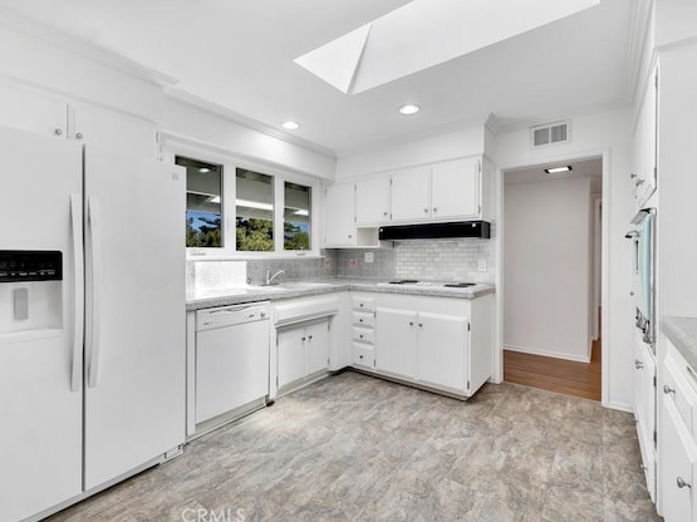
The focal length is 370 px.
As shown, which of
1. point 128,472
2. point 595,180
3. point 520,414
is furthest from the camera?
point 595,180

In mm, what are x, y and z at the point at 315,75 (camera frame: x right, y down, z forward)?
(-215, -1215, 2437)

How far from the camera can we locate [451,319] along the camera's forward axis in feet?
10.2

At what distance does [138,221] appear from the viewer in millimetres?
1997

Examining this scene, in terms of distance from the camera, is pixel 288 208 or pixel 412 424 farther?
pixel 288 208

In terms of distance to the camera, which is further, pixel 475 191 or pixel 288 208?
pixel 288 208

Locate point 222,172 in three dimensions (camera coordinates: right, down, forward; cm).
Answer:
(-112, -79, 330)

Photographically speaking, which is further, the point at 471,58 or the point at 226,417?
the point at 226,417

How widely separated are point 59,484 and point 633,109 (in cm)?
411

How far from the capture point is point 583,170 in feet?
13.1

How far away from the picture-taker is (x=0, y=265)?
5.19 feet

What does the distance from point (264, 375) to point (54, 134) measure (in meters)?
2.05

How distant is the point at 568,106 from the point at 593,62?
69 cm

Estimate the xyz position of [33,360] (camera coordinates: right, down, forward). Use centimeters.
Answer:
(-141, 45, 166)

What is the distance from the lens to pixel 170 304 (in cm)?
215

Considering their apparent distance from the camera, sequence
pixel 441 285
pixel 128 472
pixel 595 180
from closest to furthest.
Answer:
pixel 128 472, pixel 441 285, pixel 595 180

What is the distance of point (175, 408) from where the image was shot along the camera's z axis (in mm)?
2193

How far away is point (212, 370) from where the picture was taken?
254cm

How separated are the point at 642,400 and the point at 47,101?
3.66 metres

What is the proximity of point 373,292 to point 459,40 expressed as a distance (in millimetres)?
2170

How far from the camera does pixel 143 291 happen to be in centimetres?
202

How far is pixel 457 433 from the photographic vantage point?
255 centimetres

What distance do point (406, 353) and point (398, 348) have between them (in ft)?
0.28
